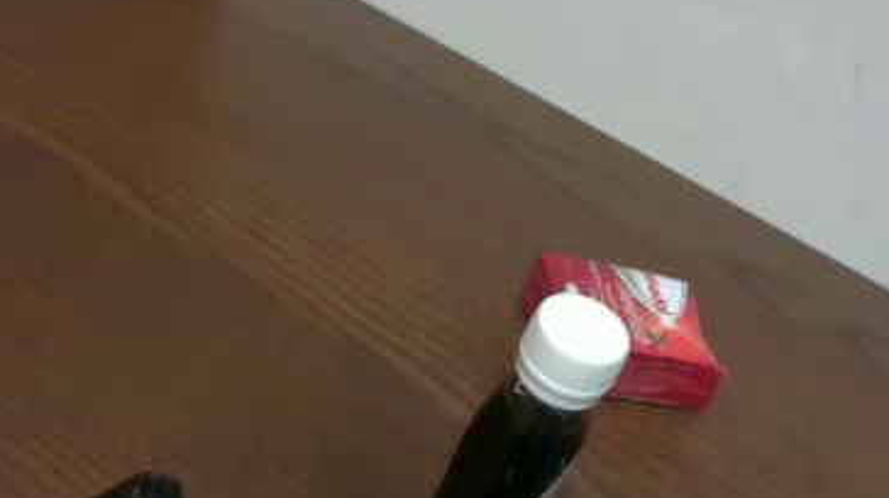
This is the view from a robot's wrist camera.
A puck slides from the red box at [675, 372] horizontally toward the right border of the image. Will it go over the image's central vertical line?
no

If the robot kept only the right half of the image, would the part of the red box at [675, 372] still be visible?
yes

